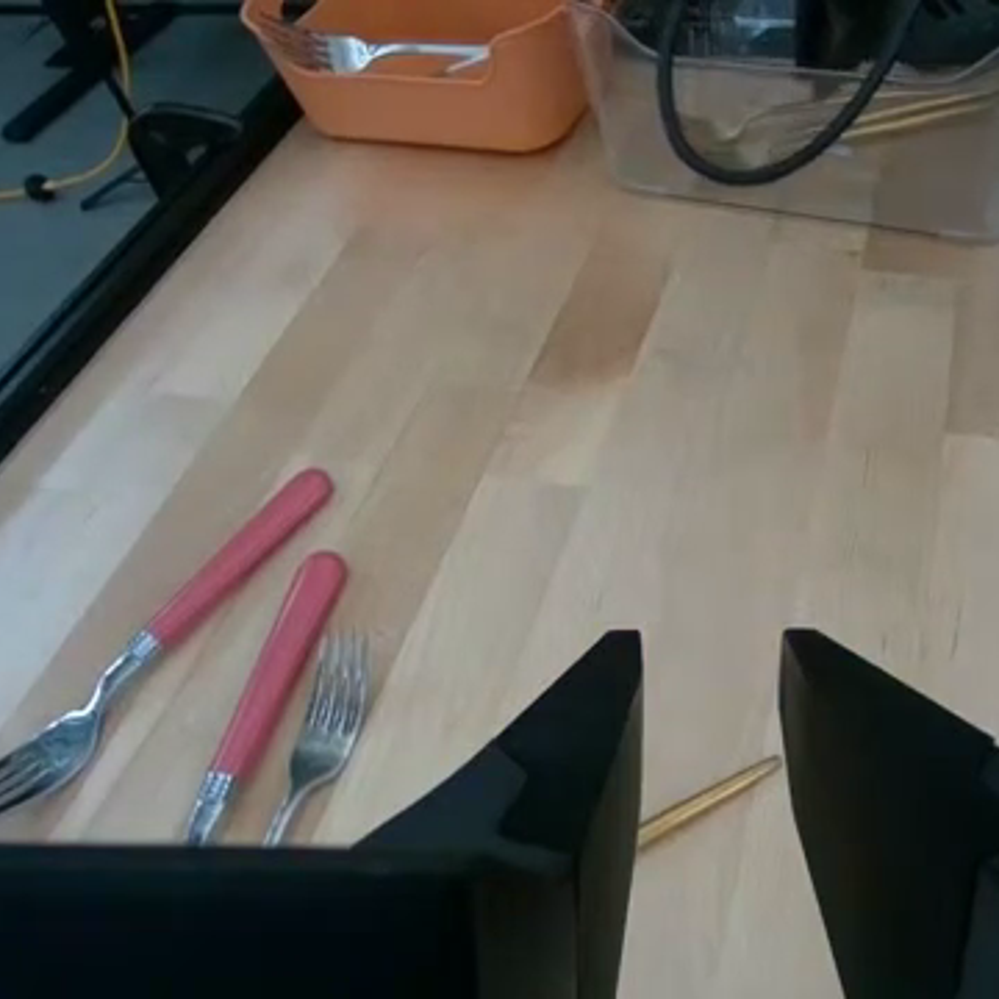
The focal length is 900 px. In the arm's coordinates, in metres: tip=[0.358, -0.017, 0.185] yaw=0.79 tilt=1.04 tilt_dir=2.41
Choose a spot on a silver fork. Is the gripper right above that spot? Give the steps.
Silver fork: at (342, 678)
Spot straight below the gripper: below the image
Error right in the image ≈ -0.134 m
Error up in the image ≈ 0.111 m
Image right, in the arm's axes = (cos(yaw), sin(yaw)) = (cos(0.79), sin(0.79)) = (0.704, 0.710)
Image up, in the arm's axes = (-sin(yaw), cos(yaw)) = (-0.710, 0.704)
Move = error right × image right + error up × image up = -0.134 × (0.704, 0.710) + 0.111 × (-0.710, 0.704) = (-0.173, -0.017) m
New position = tip + move = (0.358, -0.017) + (-0.173, -0.017) = (0.185, -0.034) m
Distance to move = √((-0.173)² + (-0.017)²) = 0.174 m
Lined up (within 0.02 m)? 0.174 ≥ 0.02, so no
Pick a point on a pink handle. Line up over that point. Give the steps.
Pink handle: at (303, 495)
Spot straight below the gripper: below the image
Error right in the image ≈ -0.166 m
Error up in the image ≈ 0.196 m
Image right, in the arm's axes = (cos(yaw), sin(yaw)) = (cos(0.79), sin(0.79)) = (0.704, 0.710)
Image up, in the arm's axes = (-sin(yaw), cos(yaw)) = (-0.710, 0.704)
Move = error right × image right + error up × image up = -0.166 × (0.704, 0.710) + 0.196 × (-0.710, 0.704) = (-0.256, 0.020) m
New position = tip + move = (0.358, -0.017) + (-0.256, 0.020) = (0.102, 0.003) m
Distance to move = √((-0.256)² + 0.020²) = 0.257 m
Already lined up (within 0.02 m)? 0.257 ≥ 0.02, so no
